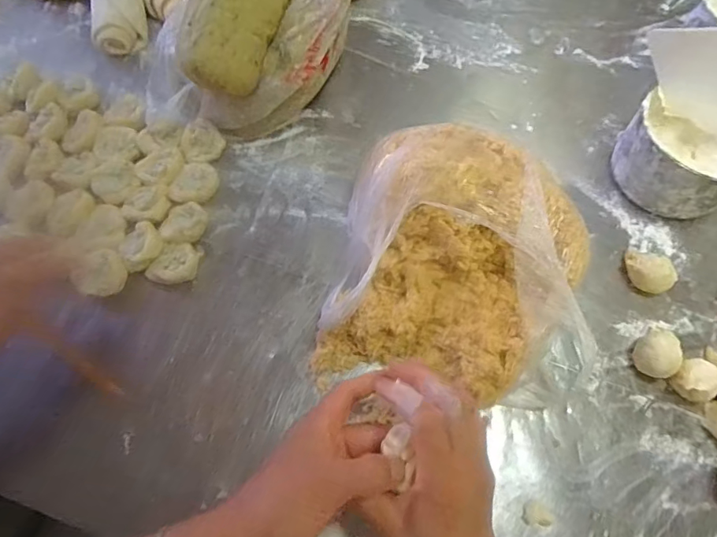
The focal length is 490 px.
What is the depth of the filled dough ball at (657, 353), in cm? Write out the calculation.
Edge pixels: (631, 353), (683, 353)
Real size ≈ 5.2 cm
Apparent size = 683 − 631 = 52 px
Distance from the camera = focal length × real size / apparent size = 490 × 5.2 / 52 = 49.0 cm
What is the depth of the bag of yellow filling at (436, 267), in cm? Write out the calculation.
Edge pixels: (480, 129), (480, 407)
Real size ≈ 27.0 cm
Apparent size = 407 − 129 = 278 px
Distance from the camera = focal length × real size / apparent size = 490 × 27.0 / 278 = 47.6 cm
